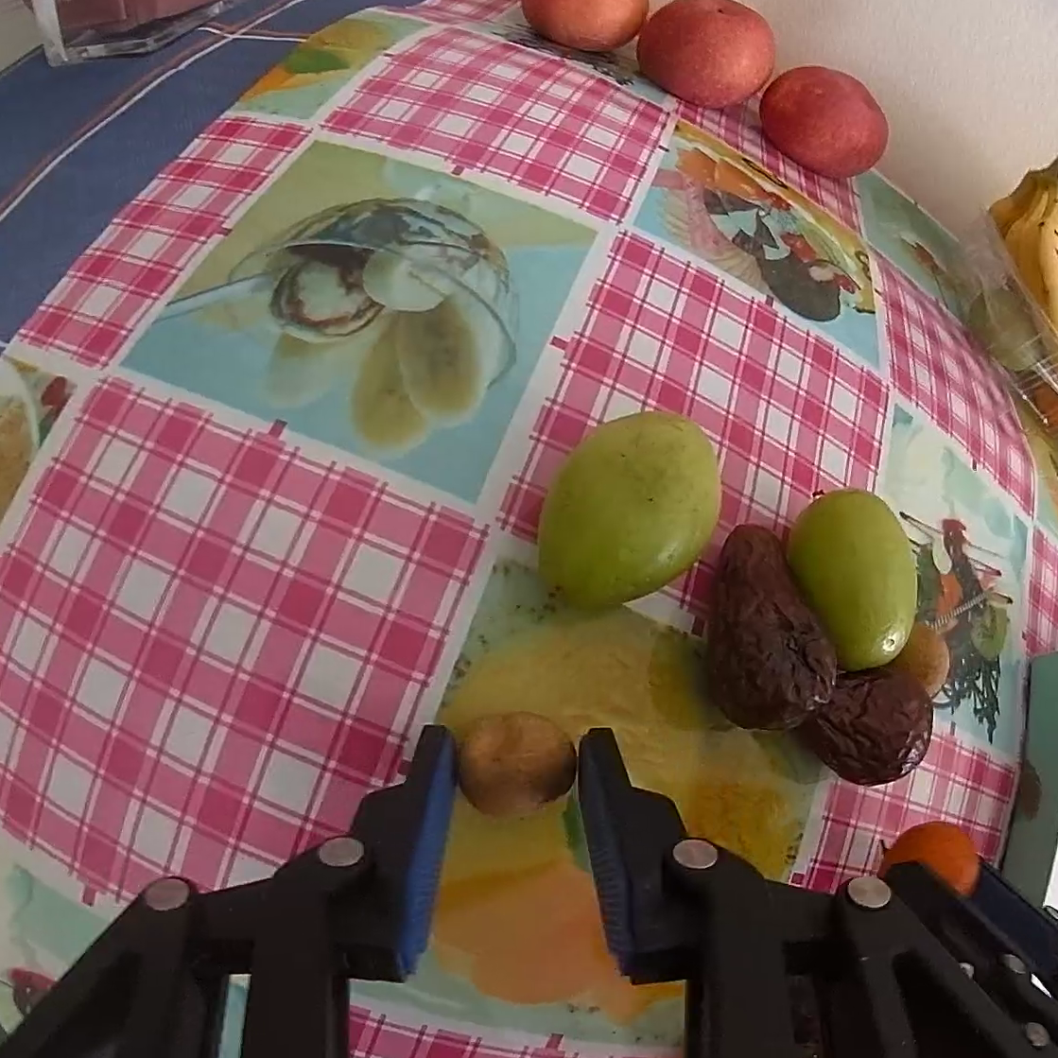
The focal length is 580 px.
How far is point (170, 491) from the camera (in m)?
0.124
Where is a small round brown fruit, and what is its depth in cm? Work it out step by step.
Position in the image: (516, 771)
Opposite edges: (509, 712), (524, 814)
Apparent size = sqrt((524 - 509)^2 + (814 - 712)^2) = 103 px
Actual size ≈ 2.2 cm
Depth = focal length * actual size / apparent size = 580 * 2.2 / 103 = 12.4 cm
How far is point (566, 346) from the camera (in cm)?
15.7
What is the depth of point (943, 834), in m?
0.119
